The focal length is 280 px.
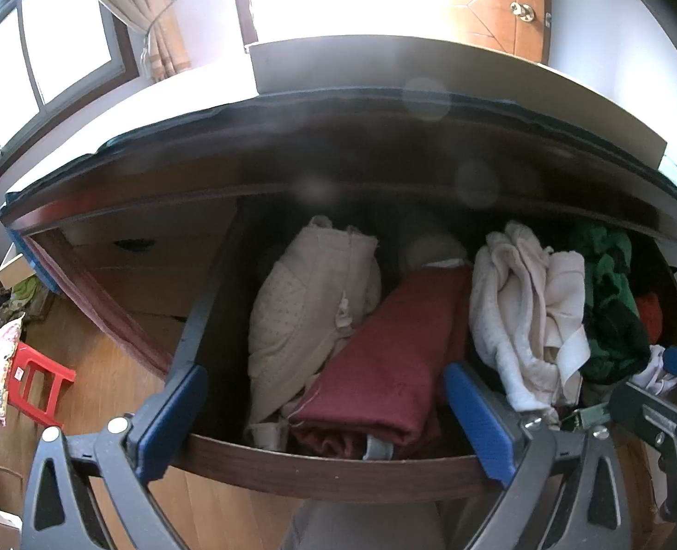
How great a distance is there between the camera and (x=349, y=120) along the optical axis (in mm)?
90

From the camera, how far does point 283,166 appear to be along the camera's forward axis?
4.18 inches

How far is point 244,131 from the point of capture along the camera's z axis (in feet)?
0.31

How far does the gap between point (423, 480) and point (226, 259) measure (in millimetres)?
125

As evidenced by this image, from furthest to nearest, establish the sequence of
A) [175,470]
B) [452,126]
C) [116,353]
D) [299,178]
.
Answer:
[116,353]
[175,470]
[299,178]
[452,126]

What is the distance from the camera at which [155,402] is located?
6.9 cm

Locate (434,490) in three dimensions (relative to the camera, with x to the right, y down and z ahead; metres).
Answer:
(0.032, 0.068, 0.066)

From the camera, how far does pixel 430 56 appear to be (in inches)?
3.46

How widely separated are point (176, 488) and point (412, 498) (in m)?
0.97

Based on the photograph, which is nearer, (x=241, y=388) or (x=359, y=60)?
(x=359, y=60)

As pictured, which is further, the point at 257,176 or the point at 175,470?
the point at 175,470

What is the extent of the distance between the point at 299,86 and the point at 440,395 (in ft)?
0.47

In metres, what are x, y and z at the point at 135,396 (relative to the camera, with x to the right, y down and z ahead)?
(-0.749, 0.447, 0.776)

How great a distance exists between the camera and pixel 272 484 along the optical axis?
71 millimetres

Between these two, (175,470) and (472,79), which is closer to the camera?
(472,79)

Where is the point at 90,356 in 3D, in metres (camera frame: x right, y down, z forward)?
(-1.102, 0.355, 0.857)

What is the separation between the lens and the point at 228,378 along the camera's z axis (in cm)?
11.7

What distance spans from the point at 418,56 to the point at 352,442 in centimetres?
15.8

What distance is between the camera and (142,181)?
0.11 metres

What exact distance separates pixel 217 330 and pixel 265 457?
2.33 inches

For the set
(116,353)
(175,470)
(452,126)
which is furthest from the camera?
(116,353)

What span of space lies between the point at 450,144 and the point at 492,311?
2.74 inches

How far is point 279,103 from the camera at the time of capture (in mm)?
90
